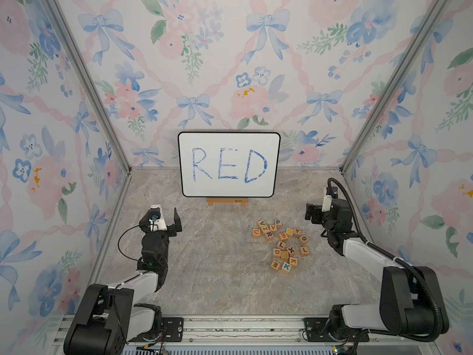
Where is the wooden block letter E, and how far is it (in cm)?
(275, 265), 87.5 cm
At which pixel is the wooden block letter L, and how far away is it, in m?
(304, 250), 0.912 m
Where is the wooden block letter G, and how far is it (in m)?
(304, 239), 0.942 m
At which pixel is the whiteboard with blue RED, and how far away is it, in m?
(212, 164), 0.984 m
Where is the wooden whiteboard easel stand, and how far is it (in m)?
(243, 201), 1.041 m
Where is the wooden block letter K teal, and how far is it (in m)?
(285, 268), 0.865 m
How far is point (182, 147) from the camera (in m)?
0.943
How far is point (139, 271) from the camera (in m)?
0.637
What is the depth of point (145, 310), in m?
0.643
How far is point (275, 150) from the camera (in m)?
0.950
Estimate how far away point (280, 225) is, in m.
0.994
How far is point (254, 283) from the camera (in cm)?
86.2
